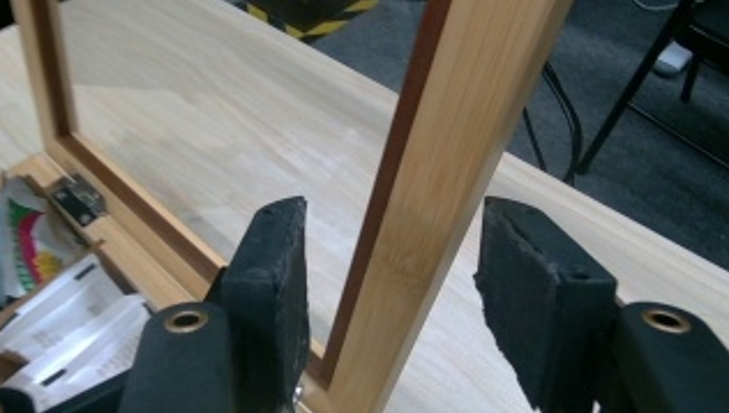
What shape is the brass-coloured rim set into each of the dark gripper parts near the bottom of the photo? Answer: Each brass-coloured rim is round, like a ring.
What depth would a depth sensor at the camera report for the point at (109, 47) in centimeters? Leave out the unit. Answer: 19.6
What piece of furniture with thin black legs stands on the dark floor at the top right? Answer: Chair
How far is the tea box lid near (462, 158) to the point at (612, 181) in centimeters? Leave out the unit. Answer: 123.2
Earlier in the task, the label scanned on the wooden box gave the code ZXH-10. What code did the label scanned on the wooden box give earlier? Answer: The label gave the code ZXH-10.
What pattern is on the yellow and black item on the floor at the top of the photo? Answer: Diagonal stripes
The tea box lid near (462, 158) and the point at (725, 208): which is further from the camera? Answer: point at (725, 208)
